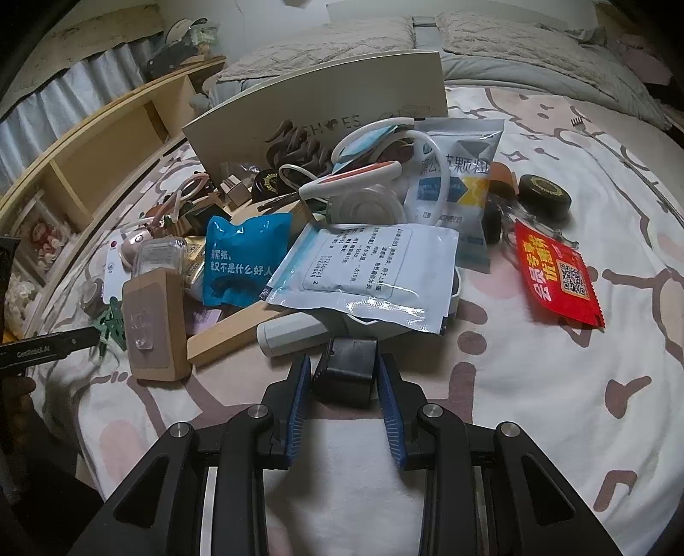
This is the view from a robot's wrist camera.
Prompt: Looking at this photo, what's the depth of the shoe box lid near <325, 94>?
Response: The distance between the camera and the shoe box lid near <325, 94> comes out to 20.5 cm.

Prompt: how far is it the patterned bedspread near <535, 385> to the black round tin near <545, 197>
Response: The actual distance between the patterned bedspread near <535, 385> and the black round tin near <545, 197> is close to 14.0 cm.

Prompt: Which sits in front relative to the camera, the pale wooden block near <233, 338> or the small black block near <345, 371>?
Response: Depth-wise, of the pale wooden block near <233, 338> and the small black block near <345, 371>, the nearer is the small black block.

Prompt: So is the black round tin near <545, 197> further from the camera than 8 cm, would you say? (Y/N)
Response: Y

Prompt: Distance of the patterned bedspread near <535, 385> from camera < 22 cm? (Y/N)
Response: Y

